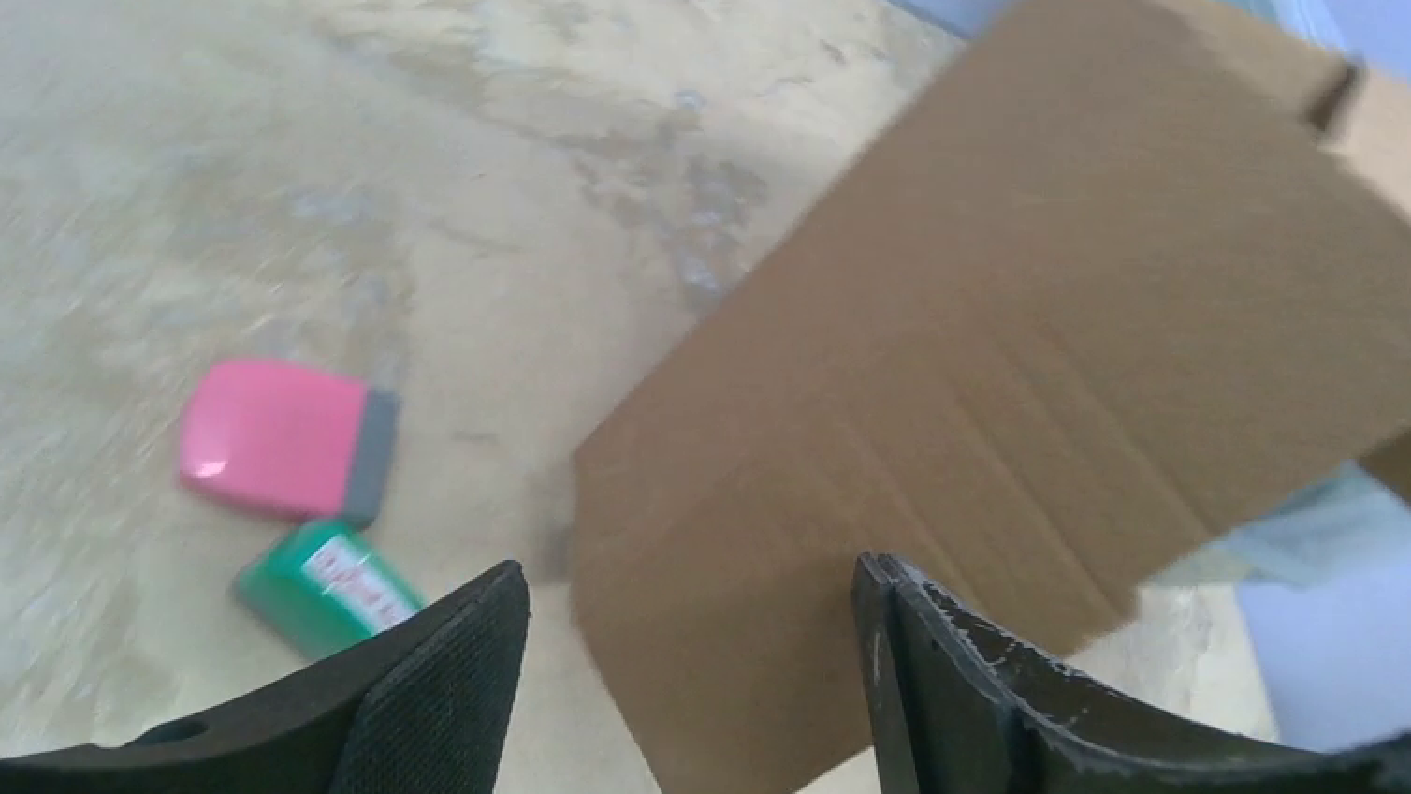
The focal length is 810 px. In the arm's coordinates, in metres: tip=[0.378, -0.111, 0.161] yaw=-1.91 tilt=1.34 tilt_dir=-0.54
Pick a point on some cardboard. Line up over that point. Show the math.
Cardboard: at (1121, 306)
Going straight down, the gripper lands at: (421, 663)
Offset right in the picture ~ 0.033 m
Offset up in the picture ~ 0.035 m
Picture right, in the arm's axes = (cos(yaw), sin(yaw)) = (cos(-1.91), sin(-1.91)) = (-0.333, -0.943)
Picture up, in the arm's axes = (-sin(yaw), cos(yaw)) = (0.943, -0.333)
Move = offset right * picture right + offset up * picture up = 0.033 * (-0.333, -0.943) + 0.035 * (0.943, -0.333) = (0.022, -0.043) m
Goal = tip + move = (0.378, -0.111) + (0.022, -0.043) = (0.400, -0.154) m
Distance to move = sqrt(0.022**2 + (-0.043)**2) = 0.048 m
Lined up before moving (within 0.02 m)? 0.048 >= 0.02, so no
